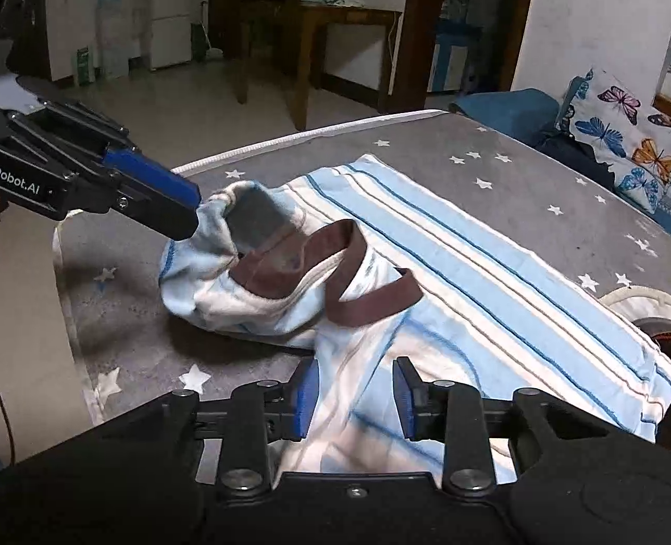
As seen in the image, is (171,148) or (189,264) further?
(171,148)

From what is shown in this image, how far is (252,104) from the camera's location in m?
2.674

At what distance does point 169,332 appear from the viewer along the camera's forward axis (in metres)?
0.267

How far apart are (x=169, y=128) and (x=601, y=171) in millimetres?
2475

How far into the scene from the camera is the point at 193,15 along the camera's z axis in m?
3.588

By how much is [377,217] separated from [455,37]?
10.769ft

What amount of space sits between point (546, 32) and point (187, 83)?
3.039m

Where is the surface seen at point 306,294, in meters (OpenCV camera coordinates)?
(-0.017, 0.013, 0.234)

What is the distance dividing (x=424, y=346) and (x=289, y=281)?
11.0cm

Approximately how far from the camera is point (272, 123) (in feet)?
7.816

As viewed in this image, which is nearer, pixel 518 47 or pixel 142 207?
pixel 142 207

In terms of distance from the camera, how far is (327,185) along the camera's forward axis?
42.2 cm

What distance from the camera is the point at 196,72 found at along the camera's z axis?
3.549 meters

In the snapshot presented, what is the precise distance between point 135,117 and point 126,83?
55.01 inches

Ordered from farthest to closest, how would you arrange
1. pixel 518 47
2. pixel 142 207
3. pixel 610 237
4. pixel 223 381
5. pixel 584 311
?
1. pixel 518 47
2. pixel 610 237
3. pixel 584 311
4. pixel 223 381
5. pixel 142 207

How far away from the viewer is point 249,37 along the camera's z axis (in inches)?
93.16

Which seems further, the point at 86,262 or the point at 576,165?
the point at 576,165

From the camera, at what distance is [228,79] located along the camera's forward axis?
10.724ft

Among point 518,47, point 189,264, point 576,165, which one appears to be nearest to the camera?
point 189,264

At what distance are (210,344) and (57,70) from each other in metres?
4.862

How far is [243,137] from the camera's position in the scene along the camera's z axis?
218.2 centimetres

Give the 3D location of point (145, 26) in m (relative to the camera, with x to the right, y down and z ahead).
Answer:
(-2.215, -2.776, 3.393)

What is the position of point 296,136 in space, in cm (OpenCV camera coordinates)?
(-5.9, -19.8, 54.5)
